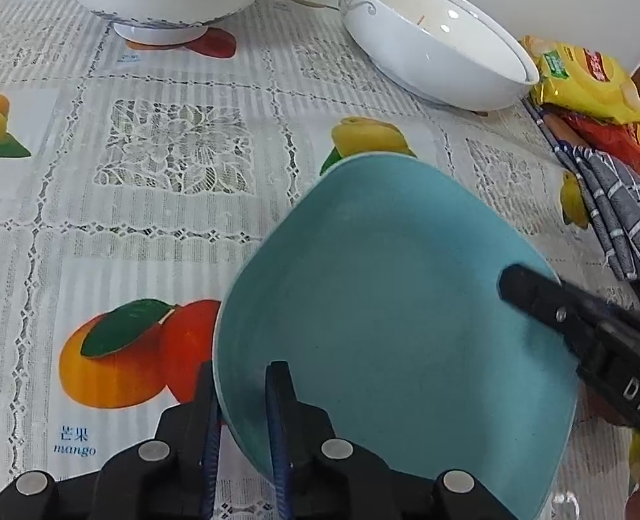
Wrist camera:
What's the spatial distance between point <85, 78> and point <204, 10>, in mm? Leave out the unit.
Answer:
87
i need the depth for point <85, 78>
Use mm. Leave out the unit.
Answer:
201
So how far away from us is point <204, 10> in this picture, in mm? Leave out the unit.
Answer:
204
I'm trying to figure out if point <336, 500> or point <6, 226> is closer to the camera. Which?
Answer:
point <336, 500>
